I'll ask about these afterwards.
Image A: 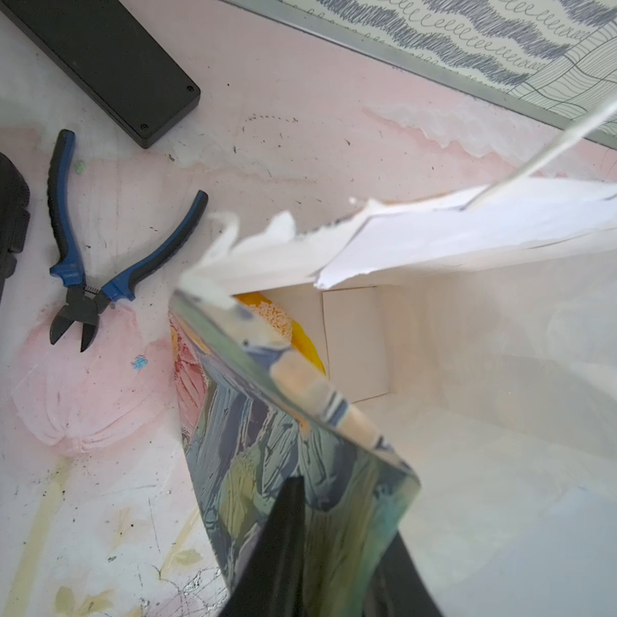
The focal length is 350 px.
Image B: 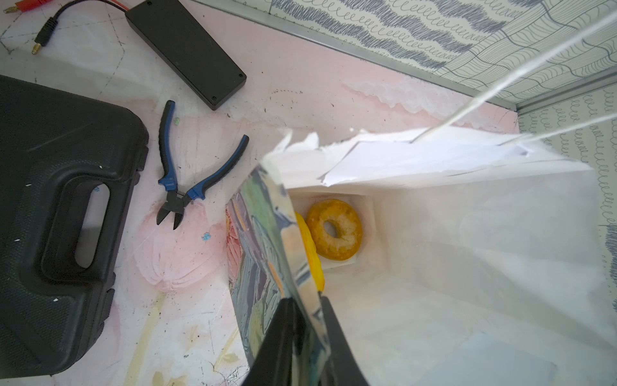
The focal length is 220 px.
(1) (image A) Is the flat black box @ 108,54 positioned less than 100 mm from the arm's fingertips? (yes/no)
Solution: no
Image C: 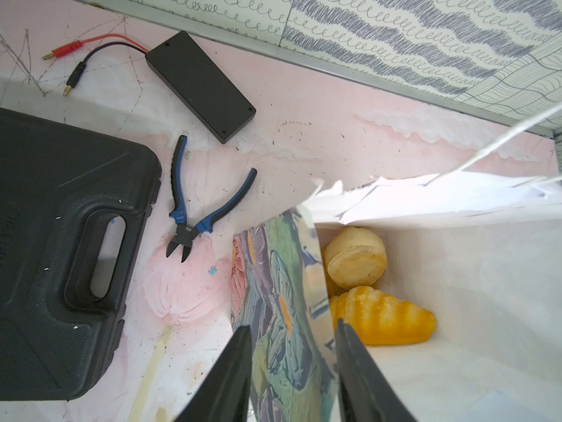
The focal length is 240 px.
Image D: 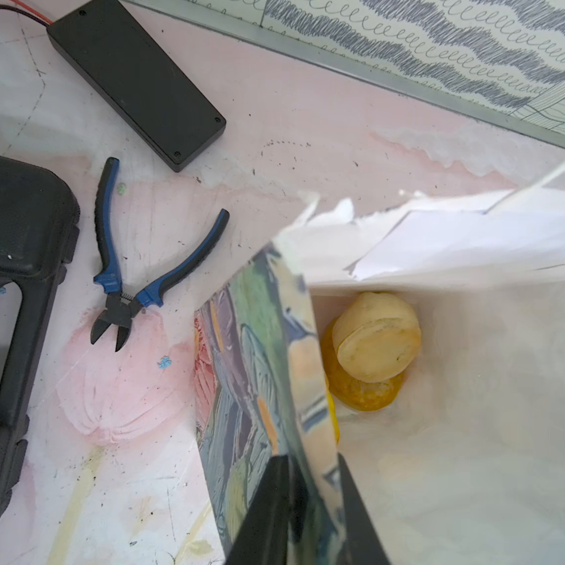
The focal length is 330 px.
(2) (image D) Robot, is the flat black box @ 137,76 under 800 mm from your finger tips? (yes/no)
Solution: yes
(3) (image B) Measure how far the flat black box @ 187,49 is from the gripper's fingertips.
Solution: About 334 mm straight-line.
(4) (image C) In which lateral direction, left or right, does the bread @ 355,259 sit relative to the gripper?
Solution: Pretty sure it's right.
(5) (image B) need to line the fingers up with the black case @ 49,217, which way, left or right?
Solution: I'd say left.
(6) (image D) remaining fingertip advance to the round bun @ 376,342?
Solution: Something like 160 mm.
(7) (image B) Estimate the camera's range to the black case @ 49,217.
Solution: 191 mm, roughly.
